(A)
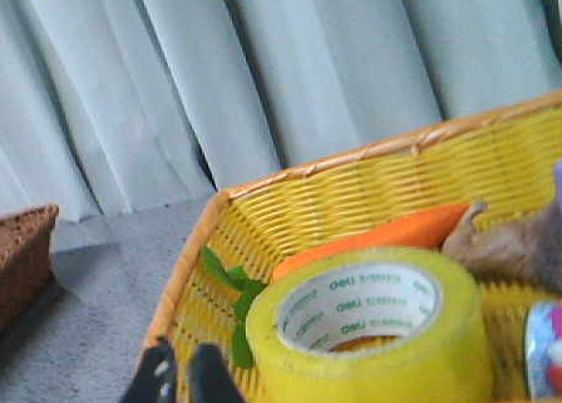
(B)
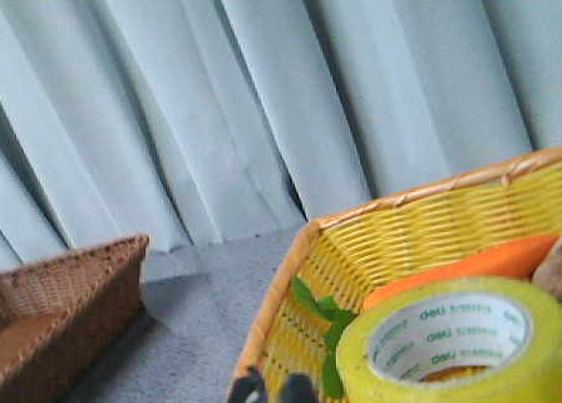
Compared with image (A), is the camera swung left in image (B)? Yes
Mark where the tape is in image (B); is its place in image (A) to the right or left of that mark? Left
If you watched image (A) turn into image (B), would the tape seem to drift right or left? Right
